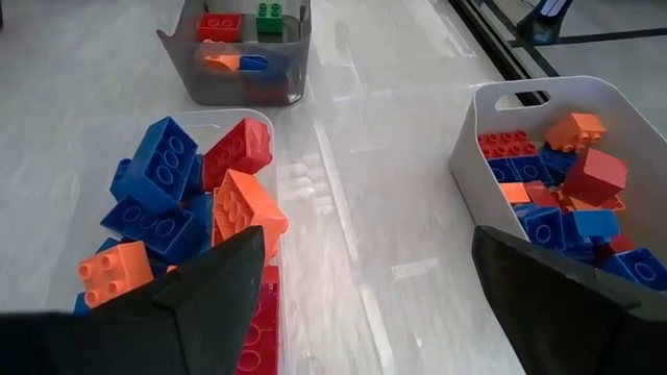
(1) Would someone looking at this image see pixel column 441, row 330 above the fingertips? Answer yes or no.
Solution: No
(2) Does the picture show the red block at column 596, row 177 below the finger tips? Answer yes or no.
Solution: No
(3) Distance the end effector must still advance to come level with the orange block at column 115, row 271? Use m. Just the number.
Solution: 0.073
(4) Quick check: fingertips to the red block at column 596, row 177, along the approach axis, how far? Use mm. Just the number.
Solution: 155
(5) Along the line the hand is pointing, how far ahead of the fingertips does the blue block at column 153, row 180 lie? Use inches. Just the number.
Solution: 4.4
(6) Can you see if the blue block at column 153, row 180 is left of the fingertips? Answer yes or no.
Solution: Yes
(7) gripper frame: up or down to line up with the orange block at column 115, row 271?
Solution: down
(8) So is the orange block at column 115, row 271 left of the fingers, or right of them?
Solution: left
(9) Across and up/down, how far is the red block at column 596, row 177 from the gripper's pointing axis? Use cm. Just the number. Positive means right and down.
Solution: (19.6, 2.9)
